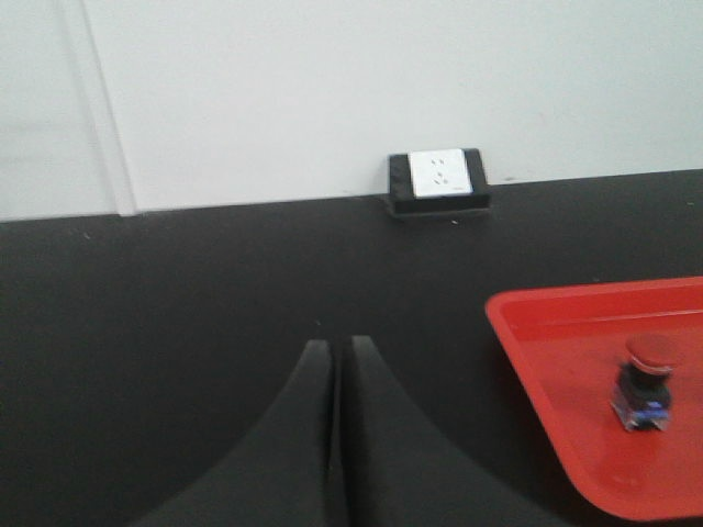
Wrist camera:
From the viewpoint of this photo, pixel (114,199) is 35.2 inches away.
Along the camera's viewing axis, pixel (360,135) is 34.0 inches out.
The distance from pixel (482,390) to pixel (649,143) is 24.7 inches.
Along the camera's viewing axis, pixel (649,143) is 35.2 inches out.
